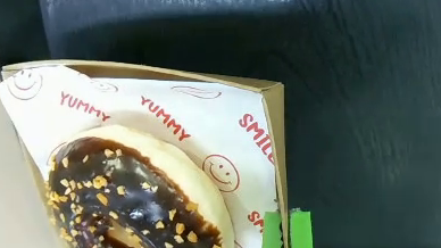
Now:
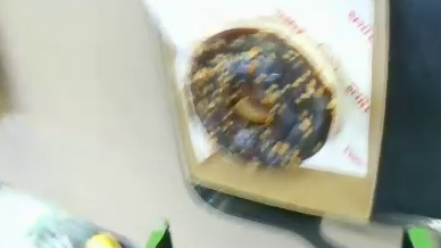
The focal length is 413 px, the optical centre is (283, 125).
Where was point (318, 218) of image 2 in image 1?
out of view
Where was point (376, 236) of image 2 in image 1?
out of view
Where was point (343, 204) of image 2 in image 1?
out of view
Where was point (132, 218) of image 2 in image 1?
out of view
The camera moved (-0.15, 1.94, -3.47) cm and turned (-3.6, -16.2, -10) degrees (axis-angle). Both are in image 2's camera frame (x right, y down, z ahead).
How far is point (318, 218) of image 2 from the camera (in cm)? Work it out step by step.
Match in image 1: out of view, so can't triangulate
Depth: about 28.5 cm
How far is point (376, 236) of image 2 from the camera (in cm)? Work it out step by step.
Match in image 1: out of view, so can't triangulate
Depth: about 27.9 cm
